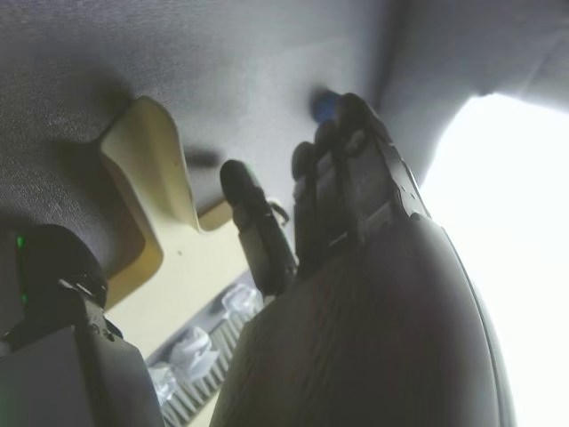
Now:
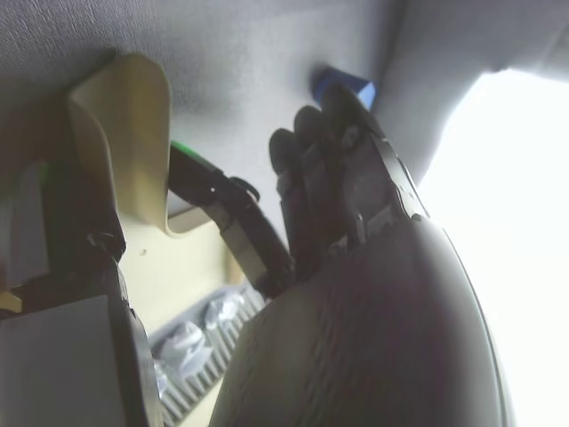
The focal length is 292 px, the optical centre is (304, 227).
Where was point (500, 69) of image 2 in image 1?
[487, 93]
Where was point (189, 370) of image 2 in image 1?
[196, 373]
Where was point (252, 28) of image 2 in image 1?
[259, 64]
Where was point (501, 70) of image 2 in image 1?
[488, 94]
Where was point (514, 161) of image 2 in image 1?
[502, 177]
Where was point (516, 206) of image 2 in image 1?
[505, 219]
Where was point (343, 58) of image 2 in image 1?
[341, 82]
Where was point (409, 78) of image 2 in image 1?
[403, 98]
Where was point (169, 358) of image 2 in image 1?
[178, 361]
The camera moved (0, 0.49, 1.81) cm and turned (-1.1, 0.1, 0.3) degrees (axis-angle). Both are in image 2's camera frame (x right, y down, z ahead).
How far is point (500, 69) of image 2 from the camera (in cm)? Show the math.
In image 1: (487, 93)
Lens distortion: small
Without the rotation = (487, 93) rotated by (1.1, -0.1, -0.3) degrees = (487, 85)
Shift in y = 85 − 69 = 16 px
Pixels from centre = 85 − 227 = -142 px
Depth = (focal length × move down − pixels from centre × move ahead) / shift = (292 × 0.49 − (-142) × 1.81) / 16 = (143.08 − (-257.02)) / 16 = 400.1 / 16 = 25.0 cm
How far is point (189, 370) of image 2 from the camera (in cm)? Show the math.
In image 1: (196, 373)
Lens distortion: small
Without the rotation = (196, 373) rotated by (1.1, -0.1, -0.3) degrees = (197, 367)
Shift in x = 197 − 189 = 8 px, too small to triangulate
Depth by eye ≈ 23.2 cm
